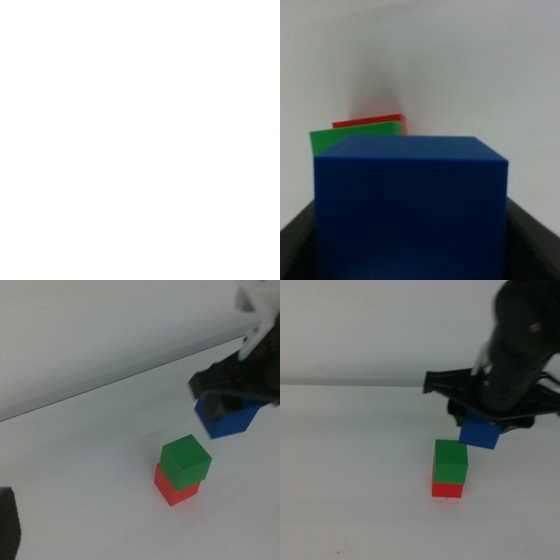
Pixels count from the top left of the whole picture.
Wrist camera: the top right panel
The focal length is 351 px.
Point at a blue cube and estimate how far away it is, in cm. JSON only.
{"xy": [411, 206], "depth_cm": 10.1}
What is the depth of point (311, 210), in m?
0.11
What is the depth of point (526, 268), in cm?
8.4
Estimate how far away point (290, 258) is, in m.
0.09
